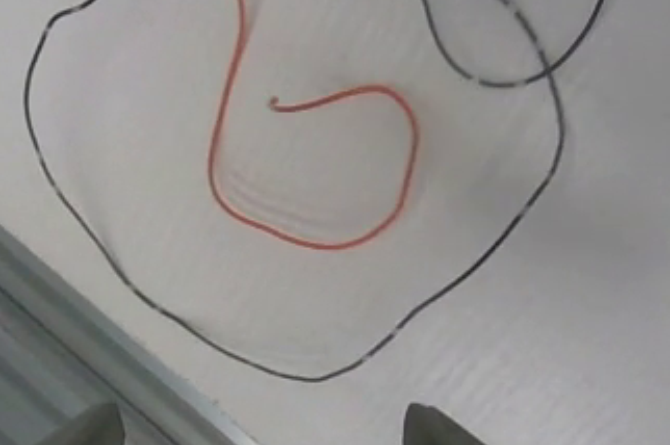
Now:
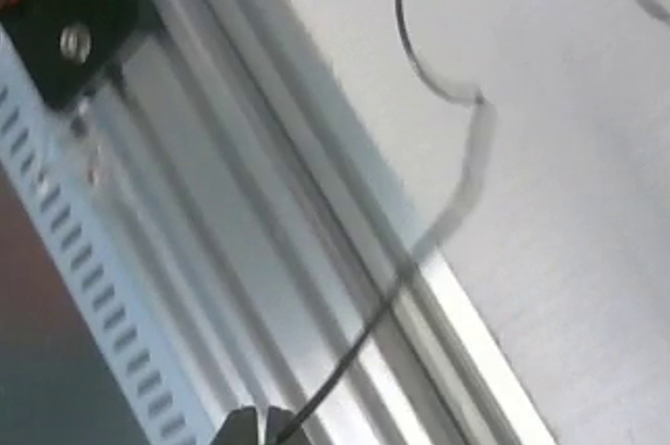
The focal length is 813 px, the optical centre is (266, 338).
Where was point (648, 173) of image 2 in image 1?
[189, 164]
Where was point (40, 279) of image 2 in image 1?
out of view
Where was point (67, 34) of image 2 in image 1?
out of view
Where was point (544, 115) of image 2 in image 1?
[101, 148]
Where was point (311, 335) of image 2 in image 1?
[15, 402]
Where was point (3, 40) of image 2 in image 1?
out of view
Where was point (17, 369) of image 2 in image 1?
out of view
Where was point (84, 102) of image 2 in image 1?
out of view
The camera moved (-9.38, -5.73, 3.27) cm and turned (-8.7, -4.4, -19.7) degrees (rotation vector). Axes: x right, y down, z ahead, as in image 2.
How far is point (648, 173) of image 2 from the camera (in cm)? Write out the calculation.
Same point in image 1: (189, 164)
Lens distortion: small
Without the rotation = (189, 164) rotated by (8.7, 4.4, 19.7) degrees = (336, 26)
Parallax in x = 336 - 648 = -312 px
Pixels from centre = 336 - 266 = 70 px
Depth = (focal length * move right - pixels from centre * move ahead) / parallax = (813 * (-9.38) - 70 * 3.27) / (-312) = (-7625.94 - 228.9) / (-312) = -7854.84 / (-312) = 25.2 cm
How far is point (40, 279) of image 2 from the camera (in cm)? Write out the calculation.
Same point in image 1: out of view, so can't triangulate
Depth ≈ 40.1 cm
